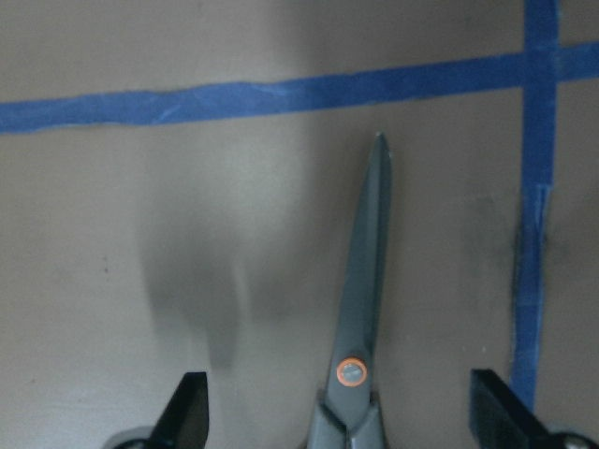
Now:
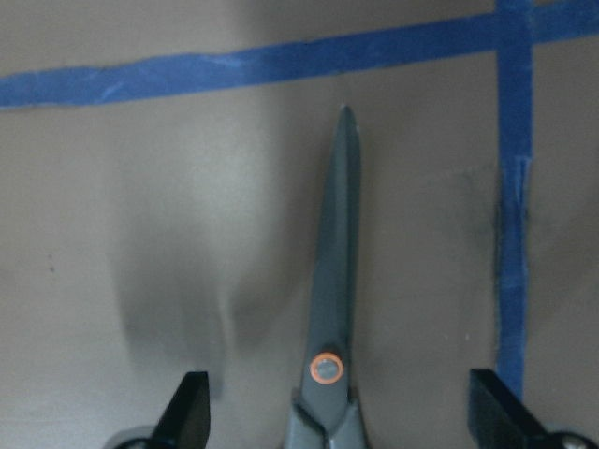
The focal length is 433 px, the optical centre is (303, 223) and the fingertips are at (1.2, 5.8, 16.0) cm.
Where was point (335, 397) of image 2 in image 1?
[358, 399]
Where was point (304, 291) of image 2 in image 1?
[333, 300]
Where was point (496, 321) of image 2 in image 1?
[512, 336]
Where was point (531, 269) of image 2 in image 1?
[547, 290]
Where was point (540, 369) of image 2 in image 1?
[552, 382]
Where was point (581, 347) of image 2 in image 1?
[593, 363]
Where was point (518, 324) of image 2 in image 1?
[533, 339]
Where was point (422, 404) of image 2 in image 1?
[439, 409]
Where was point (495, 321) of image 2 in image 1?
[511, 336]
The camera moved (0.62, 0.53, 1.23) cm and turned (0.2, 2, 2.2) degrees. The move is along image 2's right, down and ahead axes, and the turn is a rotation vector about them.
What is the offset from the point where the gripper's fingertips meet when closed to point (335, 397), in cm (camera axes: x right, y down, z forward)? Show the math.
Match in image 1: (358, 399)
Lens distortion: small
Corrected for the turn = (358, 399) rotated by (-0.2, -2, -2.2) degrees = (349, 398)
Disparity in x = 349 - 335 = 14 px
Pixels from centre = 349 - 303 = 46 px
Depth = (focal length * move right - pixels from centre * move ahead) / disparity = (433 * 0.62 - 46 * 1.23) / 14 = (268.46 - 56.58) / 14 = 211.88 / 14 = 15.1 cm
Right of the camera = (x - centre x) * depth / focal length = (335 - 303) * 15.1 / 433 = 1.1 cm
Down from the camera = (y - centre y) * depth / focal length = (397 - 223) * 15.1 / 433 = 6.1 cm
Offset = (right, down, depth) - fingertips = (1.1, 6.1, 15.1) - (1.2, 5.8, 16.0) = (-0.1, 0.3, -0.9) cm
Between the fingers? yes
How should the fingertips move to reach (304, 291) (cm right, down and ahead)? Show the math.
Match in image 1: (333, 300)
Lens distortion: small
Corrected for the turn = (333, 300) rotated by (-0.2, -2, -2.2) degrees = (321, 300)
Disparity in x = 321 - 304 = 17 px
Pixels from centre = 321 - 303 = 18 px
Depth = (focal length * move right - pixels from centre * move ahead) / disparity = (433 * 0.62 - 18 * 1.23) / 17 = (268.46 - 22.14) / 17 = 246.32 / 17 = 14.5 cm
Right of the camera = (x - centre x) * depth / focal length = (304 - 303) * 14.5 / 433 = 0.0 cm
Down from the camera = (y - centre y) * depth / focal length = (291 - 223) * 14.5 / 433 = 2.3 cm
Offset = (right, down, depth) - fingertips = (0.0, 2.3, 14.5) - (1.2, 5.8, 16.0) = (-1.2, -3.5, -1.5) cm
Between the fingers? no
